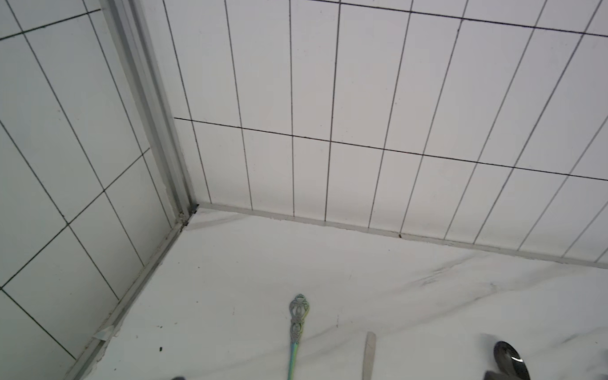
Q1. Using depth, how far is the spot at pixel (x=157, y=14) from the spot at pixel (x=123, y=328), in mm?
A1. It comes to 353mm.

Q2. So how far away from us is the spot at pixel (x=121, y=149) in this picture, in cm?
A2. Depth: 43.0cm.

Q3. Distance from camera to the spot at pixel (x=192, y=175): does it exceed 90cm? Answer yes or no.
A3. No.

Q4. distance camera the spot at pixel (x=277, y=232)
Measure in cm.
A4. It's 48.1cm away.

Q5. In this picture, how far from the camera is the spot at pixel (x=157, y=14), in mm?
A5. Looks like 396mm.

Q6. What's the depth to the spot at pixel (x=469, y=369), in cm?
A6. The spot at pixel (x=469, y=369) sits about 31.8cm away.

